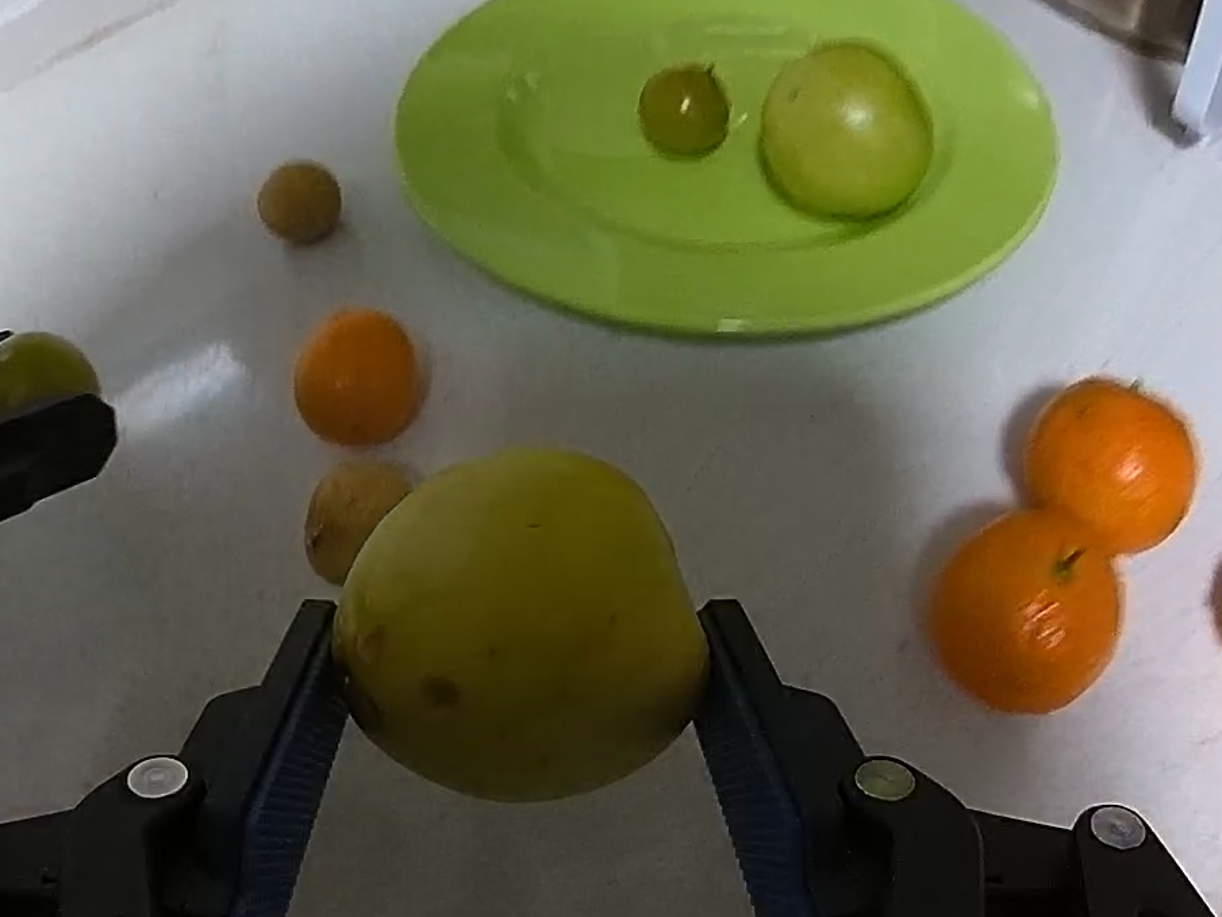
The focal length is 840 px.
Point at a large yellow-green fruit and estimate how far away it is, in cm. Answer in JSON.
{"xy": [518, 637], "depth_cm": 9.1}
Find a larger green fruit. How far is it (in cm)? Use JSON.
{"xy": [848, 137], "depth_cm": 20.0}
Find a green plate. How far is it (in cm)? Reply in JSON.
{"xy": [533, 168], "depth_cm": 25.9}
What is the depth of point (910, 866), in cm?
6.0
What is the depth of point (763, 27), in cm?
29.7
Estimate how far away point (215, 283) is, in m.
0.27
